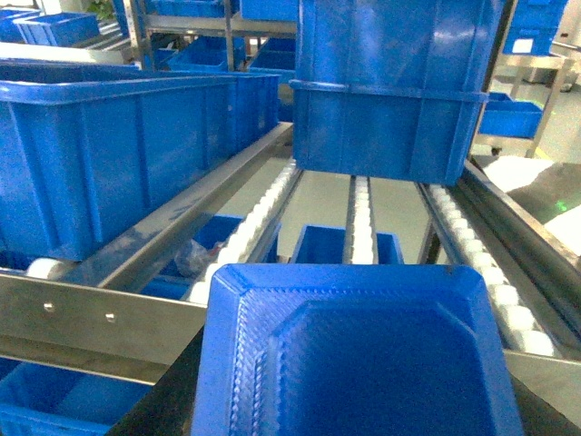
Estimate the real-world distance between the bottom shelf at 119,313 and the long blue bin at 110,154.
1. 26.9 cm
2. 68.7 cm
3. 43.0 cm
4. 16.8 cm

4.

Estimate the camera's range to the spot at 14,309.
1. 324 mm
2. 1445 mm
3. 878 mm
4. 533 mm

1.

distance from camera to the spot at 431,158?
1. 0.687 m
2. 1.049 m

1.

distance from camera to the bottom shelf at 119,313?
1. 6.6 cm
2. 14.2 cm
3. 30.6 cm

3.

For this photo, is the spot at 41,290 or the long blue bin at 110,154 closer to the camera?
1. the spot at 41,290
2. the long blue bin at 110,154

1.

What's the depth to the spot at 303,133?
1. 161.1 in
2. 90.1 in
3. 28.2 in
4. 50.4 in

3.

